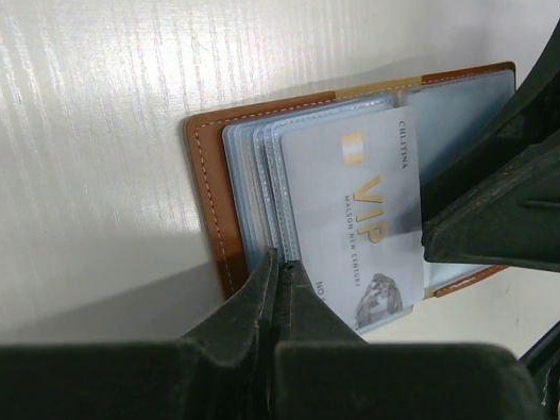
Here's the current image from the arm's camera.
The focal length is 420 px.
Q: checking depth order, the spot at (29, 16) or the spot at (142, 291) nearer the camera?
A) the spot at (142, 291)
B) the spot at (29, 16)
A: B
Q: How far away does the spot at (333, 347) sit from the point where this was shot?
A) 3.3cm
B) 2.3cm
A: A
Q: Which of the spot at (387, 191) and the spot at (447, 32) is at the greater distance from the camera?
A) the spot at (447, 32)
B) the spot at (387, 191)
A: A
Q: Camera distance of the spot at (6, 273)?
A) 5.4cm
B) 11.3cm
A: B
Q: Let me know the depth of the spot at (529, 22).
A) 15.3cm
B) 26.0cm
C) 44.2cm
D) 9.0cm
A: B
